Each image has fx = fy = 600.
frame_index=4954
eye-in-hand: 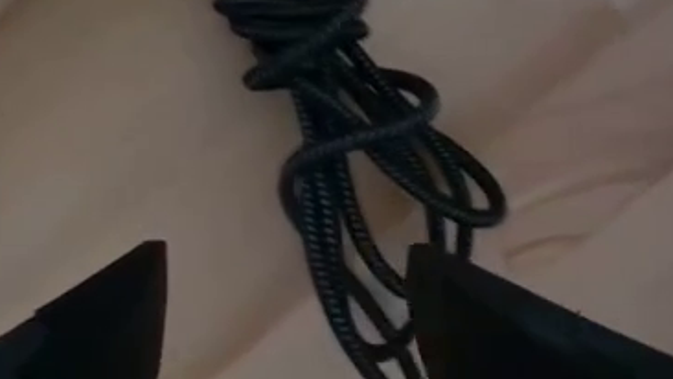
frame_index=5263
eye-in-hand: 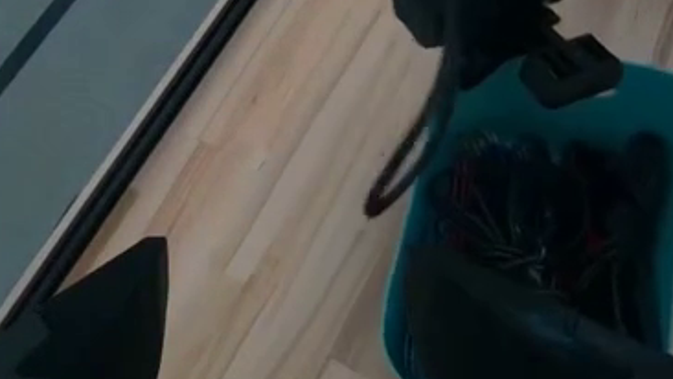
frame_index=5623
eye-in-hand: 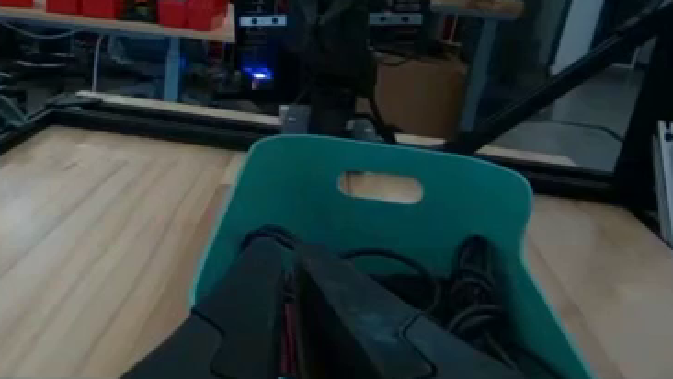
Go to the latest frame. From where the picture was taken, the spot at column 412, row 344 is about three inches away.
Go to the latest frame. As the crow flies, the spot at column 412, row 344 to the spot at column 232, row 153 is twenty-seven inches.
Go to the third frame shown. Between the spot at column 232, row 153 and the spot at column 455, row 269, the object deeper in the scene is the spot at column 232, row 153.
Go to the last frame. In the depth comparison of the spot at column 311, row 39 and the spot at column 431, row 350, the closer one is the spot at column 431, row 350.
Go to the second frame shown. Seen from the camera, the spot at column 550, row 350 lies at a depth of three inches.
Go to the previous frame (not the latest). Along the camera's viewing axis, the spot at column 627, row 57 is twenty-four inches out.
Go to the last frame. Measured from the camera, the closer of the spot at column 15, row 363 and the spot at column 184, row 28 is the spot at column 15, row 363.
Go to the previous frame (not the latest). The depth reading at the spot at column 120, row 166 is twenty-three inches.
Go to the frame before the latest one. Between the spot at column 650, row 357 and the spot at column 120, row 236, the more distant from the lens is the spot at column 120, row 236.
